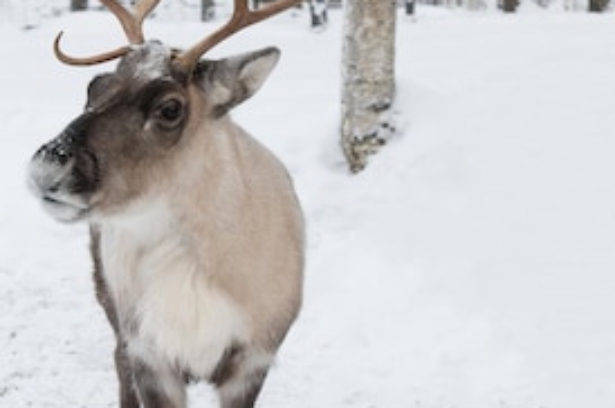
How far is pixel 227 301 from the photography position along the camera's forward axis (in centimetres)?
425

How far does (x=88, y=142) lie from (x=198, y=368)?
1.03 meters

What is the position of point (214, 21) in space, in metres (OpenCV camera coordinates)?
(-1.68, -3.30, 20.64)

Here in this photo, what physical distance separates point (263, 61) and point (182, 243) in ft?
2.38

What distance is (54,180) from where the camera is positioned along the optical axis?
3.64m

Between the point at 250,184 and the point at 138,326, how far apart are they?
698mm

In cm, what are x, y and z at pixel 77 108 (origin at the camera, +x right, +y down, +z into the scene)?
(-226, -94, 1113)

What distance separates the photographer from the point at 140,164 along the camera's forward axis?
3.90 m

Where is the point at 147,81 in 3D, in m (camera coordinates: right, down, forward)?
(-0.55, -0.42, 3.94)

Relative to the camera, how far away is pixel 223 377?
4.42 metres

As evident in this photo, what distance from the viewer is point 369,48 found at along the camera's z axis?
28.8 ft

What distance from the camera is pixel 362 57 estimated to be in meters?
8.80

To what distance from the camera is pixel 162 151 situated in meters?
3.97

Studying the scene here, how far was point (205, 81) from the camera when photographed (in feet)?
13.7

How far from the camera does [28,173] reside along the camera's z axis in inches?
144
